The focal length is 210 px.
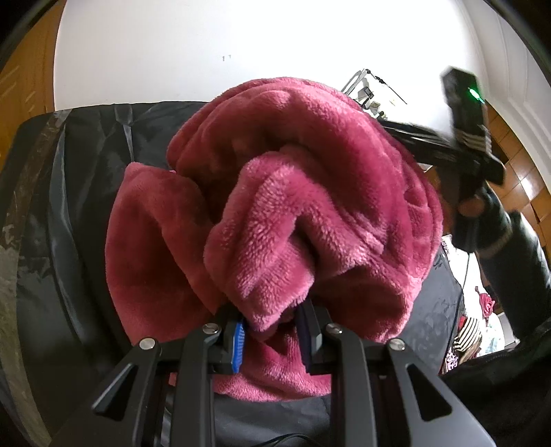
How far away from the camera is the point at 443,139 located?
0.318ft

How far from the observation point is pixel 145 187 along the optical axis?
111 millimetres

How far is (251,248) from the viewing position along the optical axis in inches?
3.23

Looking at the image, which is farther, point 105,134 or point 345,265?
point 105,134

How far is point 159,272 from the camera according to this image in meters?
0.12

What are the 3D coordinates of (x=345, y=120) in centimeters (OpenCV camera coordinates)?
(3.1, -4.9, 7.7)

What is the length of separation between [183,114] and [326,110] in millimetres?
326

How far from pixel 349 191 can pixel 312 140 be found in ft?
0.09

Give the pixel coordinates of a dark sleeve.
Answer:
(516, 268)

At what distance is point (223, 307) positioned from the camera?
9.7 centimetres

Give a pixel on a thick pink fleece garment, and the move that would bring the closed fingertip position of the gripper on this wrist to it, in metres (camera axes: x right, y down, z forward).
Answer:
(310,172), offset (0.016, -0.062, -0.042)

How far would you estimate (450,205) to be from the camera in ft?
0.45

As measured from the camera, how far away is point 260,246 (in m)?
0.08

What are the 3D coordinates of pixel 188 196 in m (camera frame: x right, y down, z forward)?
(-0.048, -0.022, 0.112)

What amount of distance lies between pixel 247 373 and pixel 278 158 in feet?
0.36

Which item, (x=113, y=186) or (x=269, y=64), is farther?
(x=269, y=64)

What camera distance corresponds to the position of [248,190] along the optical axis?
0.08 m

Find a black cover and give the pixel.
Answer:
(86, 172)

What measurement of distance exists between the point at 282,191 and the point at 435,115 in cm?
334.8

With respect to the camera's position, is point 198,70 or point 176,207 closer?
point 176,207
